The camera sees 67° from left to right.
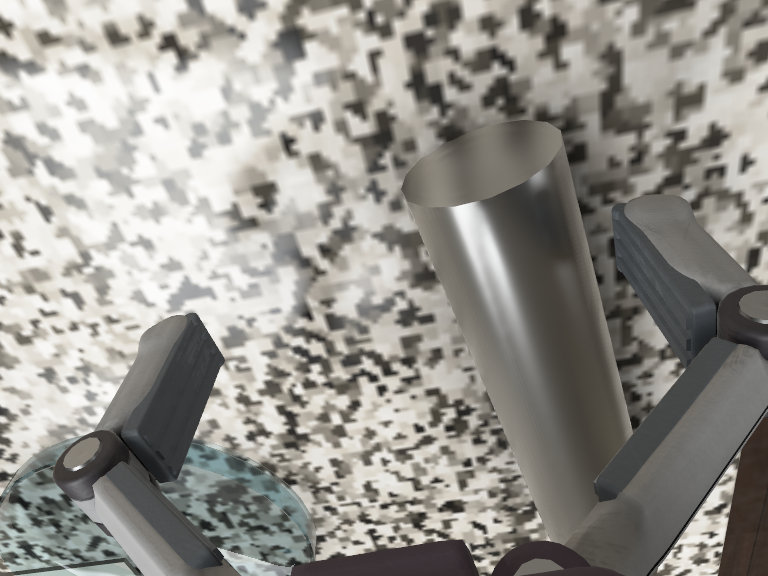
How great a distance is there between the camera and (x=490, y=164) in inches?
4.81

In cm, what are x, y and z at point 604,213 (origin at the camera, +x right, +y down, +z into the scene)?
(5.8, -2.0, 15.3)

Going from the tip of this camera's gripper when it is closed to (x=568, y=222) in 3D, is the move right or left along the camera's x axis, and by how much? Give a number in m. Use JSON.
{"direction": "right", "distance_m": 0.035}

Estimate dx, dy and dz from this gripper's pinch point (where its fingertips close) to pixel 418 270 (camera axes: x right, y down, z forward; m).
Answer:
(0.006, -0.005, 0.034)

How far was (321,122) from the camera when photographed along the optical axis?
0.458 feet

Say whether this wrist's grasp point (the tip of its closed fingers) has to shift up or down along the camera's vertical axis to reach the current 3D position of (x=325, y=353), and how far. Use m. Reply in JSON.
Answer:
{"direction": "down", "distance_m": 0.021}

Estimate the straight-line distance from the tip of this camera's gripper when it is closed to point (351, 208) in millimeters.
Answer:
33

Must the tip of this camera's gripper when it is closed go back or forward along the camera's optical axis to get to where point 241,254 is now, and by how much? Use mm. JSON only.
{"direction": "forward", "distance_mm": 32}

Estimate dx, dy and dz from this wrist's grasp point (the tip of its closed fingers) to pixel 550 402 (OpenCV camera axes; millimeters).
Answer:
(38, 29, 14)

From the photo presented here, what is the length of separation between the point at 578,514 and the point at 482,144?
11.2 cm

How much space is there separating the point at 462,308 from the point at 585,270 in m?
0.029

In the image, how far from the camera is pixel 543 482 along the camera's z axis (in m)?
0.167

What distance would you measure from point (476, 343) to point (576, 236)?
35 millimetres

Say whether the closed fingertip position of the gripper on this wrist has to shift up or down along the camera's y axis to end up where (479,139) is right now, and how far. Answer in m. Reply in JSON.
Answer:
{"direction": "up", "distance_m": 0.034}

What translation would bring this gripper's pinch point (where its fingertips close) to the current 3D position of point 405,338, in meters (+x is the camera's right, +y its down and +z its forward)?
(0.003, 0.016, 0.049)

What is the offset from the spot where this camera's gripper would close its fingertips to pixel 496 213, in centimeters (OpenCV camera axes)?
(1.8, -1.4, -1.7)

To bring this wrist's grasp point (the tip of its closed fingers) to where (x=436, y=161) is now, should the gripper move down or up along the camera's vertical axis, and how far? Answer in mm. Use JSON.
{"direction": "up", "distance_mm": 29}

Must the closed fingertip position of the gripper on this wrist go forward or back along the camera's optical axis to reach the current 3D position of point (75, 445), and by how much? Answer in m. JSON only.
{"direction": "back", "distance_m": 0.026}

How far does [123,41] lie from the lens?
0.425ft

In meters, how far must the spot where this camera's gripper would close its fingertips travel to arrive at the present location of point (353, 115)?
0.043
